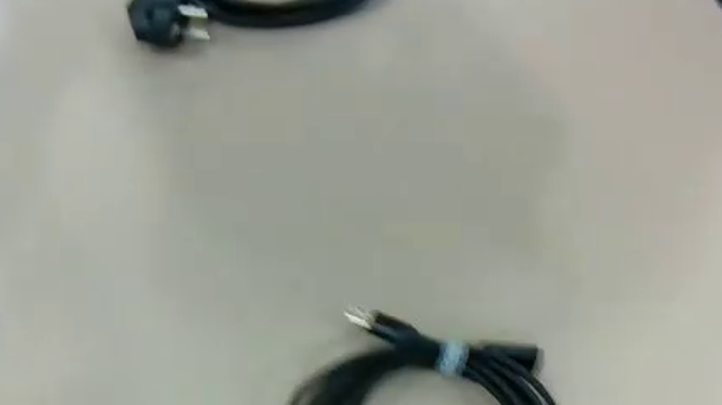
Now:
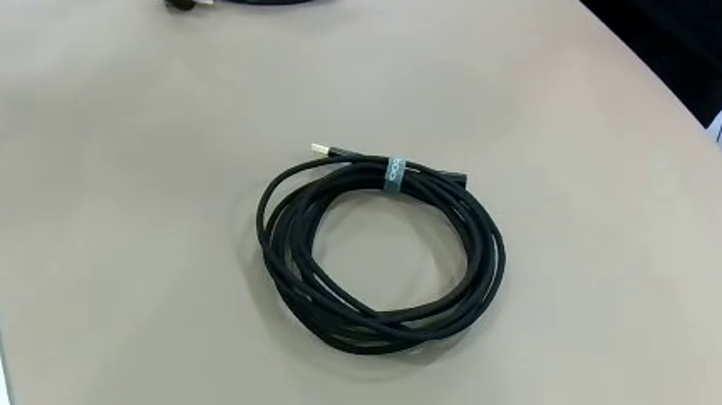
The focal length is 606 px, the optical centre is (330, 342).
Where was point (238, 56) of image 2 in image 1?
[247, 129]
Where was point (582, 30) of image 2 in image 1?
[696, 37]
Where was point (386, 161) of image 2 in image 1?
[440, 341]
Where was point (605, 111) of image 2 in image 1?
[719, 184]
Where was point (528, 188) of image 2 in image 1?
[613, 334]
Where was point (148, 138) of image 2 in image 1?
[143, 285]
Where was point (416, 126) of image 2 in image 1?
[482, 244]
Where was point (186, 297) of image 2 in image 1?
out of view
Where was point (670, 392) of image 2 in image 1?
out of view
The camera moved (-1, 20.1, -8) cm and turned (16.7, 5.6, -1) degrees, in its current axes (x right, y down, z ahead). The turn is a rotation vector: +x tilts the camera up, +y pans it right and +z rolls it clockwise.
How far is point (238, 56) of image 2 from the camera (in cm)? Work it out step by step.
Same point in image 1: (247, 129)
Lens distortion: too large to triangulate
Depth ≈ 43.7 cm
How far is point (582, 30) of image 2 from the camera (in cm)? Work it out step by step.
Same point in image 1: (696, 37)
Lens distortion: too large to triangulate
Depth ≈ 51.4 cm
